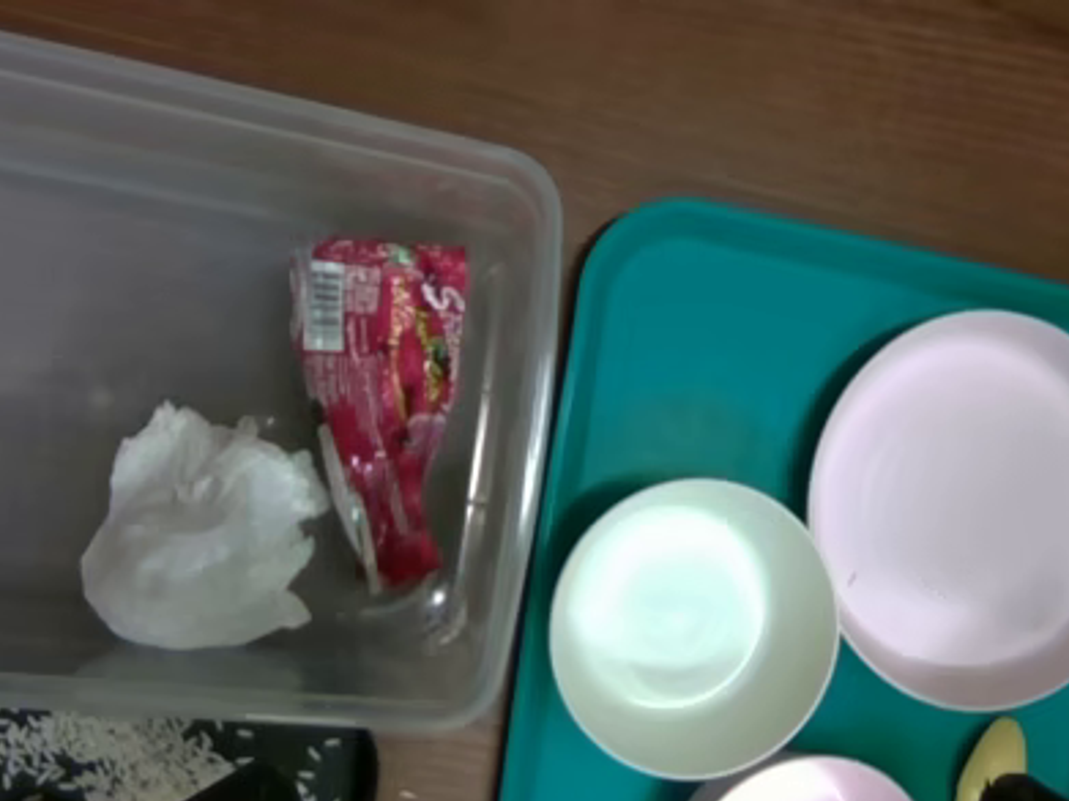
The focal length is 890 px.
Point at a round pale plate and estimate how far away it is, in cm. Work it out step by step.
Pixel: (982, 477)
Edge pixels: (929, 324), (1043, 695)
Size in the image = √((1043 - 929)² + (695 - 324)²) = 388 px
True size ≈ 18.6 cm
Depth = focal length · true size / size in the image = 890 · 18.6 / 388 = 42.7 cm
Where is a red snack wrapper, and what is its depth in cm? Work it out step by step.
Pixel: (381, 291)
Edge pixels: (356, 554), (383, 241)
Size in the image = √((383 - 356)² + (554 - 241)²) = 314 px
True size ≈ 12.1 cm
Depth = focal length · true size / size in the image = 890 · 12.1 / 314 = 34.3 cm
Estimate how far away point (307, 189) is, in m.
0.344
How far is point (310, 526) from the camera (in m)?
0.348
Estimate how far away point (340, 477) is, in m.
0.330
